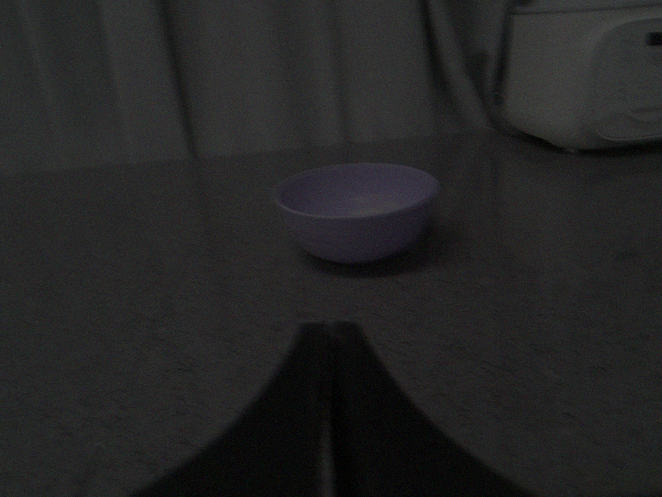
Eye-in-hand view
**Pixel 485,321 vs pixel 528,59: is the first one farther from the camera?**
no

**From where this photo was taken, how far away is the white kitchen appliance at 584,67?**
578mm

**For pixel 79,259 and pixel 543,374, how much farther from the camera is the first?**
194mm

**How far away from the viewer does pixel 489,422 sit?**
255mm

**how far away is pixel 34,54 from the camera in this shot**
721mm

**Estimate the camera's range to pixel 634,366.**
283mm

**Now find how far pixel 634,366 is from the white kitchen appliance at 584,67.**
408mm

